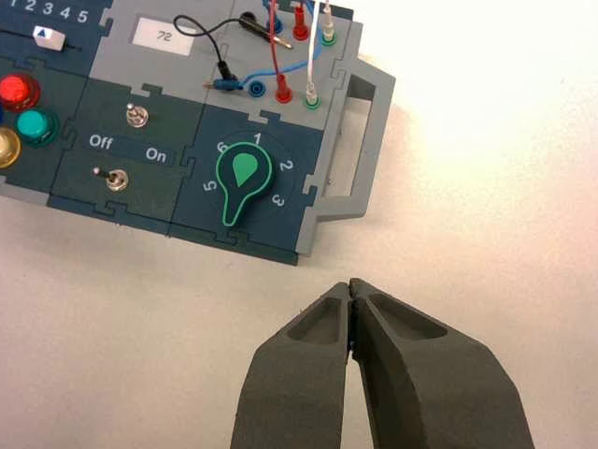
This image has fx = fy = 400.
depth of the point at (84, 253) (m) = 0.405
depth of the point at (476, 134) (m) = 0.397
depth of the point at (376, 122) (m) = 0.316
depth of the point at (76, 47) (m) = 0.337
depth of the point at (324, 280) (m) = 0.388
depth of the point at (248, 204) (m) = 0.304
